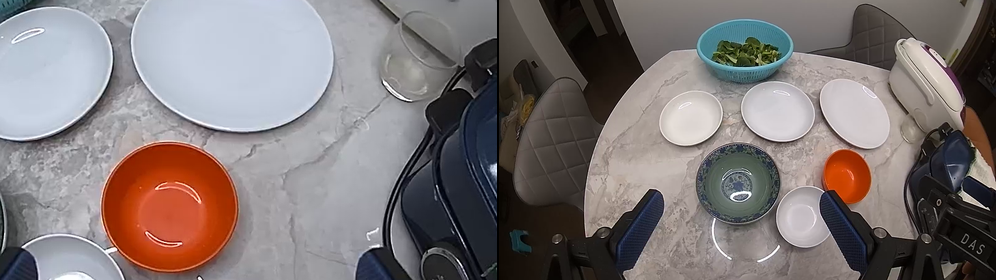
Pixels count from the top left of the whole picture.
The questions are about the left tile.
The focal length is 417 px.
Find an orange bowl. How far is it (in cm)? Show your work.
Position in the image: (171, 206)
Endpoints: (122, 254), (217, 160)
Size in pixels = √((217 - 122)² + (254 - 160)²) = 134 px
True size ≈ 11.7 cm
Distance from the camera = focal length × true size / size in pixels = 417 × 11.7 / 134 = 36.4 cm
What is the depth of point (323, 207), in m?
0.390
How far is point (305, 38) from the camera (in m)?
0.482
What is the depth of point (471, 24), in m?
0.370
